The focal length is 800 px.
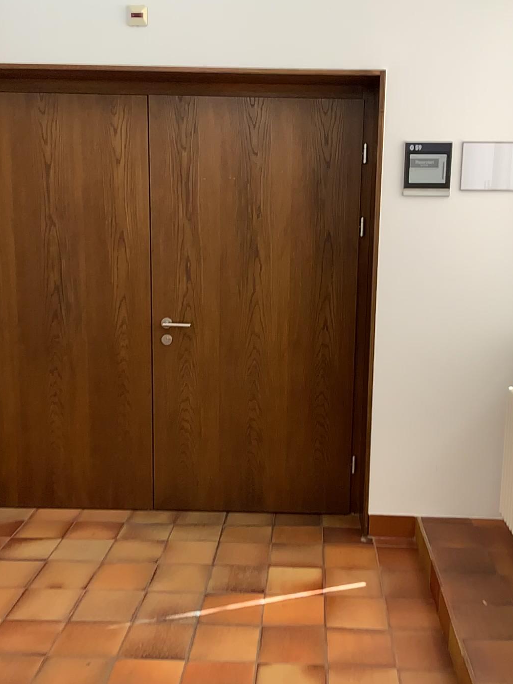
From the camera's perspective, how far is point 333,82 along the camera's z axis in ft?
12.4

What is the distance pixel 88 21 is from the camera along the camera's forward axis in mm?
3629

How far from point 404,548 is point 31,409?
202 centimetres

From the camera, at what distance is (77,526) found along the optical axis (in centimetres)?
399

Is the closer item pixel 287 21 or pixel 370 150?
pixel 287 21

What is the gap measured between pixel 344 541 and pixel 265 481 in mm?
581

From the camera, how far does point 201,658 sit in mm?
2846

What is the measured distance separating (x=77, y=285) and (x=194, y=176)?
2.65 feet

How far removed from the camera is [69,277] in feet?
13.4

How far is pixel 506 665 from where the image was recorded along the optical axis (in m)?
2.59

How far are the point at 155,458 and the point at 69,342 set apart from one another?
2.46 ft

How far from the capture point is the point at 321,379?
410 centimetres

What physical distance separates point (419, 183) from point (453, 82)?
0.47m

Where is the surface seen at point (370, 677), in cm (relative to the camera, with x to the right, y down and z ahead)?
(39, 115, 272)

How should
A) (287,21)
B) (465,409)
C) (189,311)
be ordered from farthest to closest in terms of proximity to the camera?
(189,311)
(465,409)
(287,21)

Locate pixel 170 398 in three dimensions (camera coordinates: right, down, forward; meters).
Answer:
(-0.44, 0.29, 4.16)

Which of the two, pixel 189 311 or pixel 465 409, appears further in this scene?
pixel 189 311

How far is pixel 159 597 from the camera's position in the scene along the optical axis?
10.7 ft

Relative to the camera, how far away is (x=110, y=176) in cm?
399

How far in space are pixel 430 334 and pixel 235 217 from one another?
1.12 metres

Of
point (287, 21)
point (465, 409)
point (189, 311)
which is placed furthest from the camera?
point (189, 311)

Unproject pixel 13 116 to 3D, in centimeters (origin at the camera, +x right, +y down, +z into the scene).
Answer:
(-119, -110, 398)

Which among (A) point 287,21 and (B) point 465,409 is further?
(B) point 465,409
